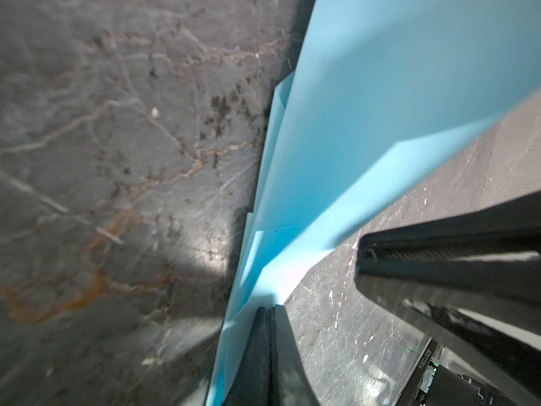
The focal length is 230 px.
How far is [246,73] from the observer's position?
0.227ft

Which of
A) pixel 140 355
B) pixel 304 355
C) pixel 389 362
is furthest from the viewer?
pixel 389 362

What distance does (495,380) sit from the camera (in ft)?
0.224

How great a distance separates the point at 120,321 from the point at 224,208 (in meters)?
0.040

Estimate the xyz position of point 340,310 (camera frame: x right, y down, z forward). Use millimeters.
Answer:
(45, 64, 147)

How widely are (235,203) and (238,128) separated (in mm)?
23

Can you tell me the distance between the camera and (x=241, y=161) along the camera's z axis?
7.5 centimetres

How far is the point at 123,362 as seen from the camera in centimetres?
6.6

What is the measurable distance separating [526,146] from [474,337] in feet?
1.988

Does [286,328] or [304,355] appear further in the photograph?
[304,355]

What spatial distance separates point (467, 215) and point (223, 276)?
3.04 inches

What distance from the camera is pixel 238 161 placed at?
75 mm

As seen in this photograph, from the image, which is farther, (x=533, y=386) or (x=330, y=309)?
(x=330, y=309)

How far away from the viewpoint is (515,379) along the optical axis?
2.53 inches

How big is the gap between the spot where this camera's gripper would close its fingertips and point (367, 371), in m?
0.170

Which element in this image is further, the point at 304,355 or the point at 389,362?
the point at 389,362

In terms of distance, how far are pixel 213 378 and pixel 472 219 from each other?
10.0 centimetres

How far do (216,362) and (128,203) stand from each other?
6.6cm

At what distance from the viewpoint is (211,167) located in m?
0.069

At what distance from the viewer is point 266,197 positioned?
8.4cm

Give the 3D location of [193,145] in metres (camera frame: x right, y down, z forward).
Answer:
(-0.022, -0.015, 0.064)

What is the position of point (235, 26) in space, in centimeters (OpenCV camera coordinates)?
(-1.0, -4.8, 6.3)

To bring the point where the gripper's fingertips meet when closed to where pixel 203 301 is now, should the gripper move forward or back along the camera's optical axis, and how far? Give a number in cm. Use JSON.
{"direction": "back", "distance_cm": 1.8}

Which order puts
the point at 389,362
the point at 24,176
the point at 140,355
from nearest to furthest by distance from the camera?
1. the point at 24,176
2. the point at 140,355
3. the point at 389,362

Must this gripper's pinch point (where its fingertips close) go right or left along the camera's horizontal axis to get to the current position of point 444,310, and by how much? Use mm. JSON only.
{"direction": "right", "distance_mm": 55}

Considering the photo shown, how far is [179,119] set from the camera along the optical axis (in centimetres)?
6.0

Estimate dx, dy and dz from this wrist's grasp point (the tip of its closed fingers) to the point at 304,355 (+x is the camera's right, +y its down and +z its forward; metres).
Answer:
(0.020, 0.032, 0.034)
